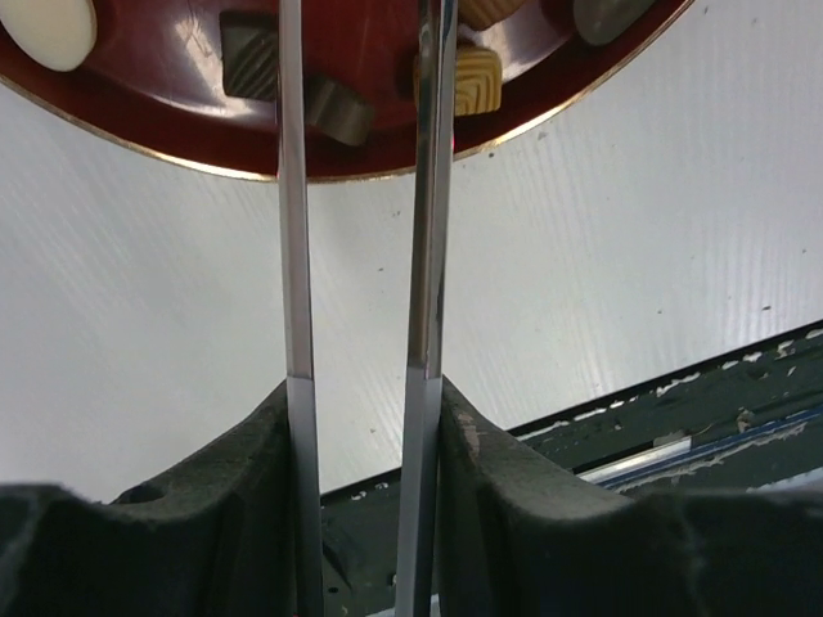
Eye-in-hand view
What lateral offset do the fingertips have to make up to be aligned with the tan ridged square at (x=476, y=58), in m? Should be 0.036 m right.
Tell me if the red plate at (x=143, y=95) is further right than the fingers. (yes/no) no
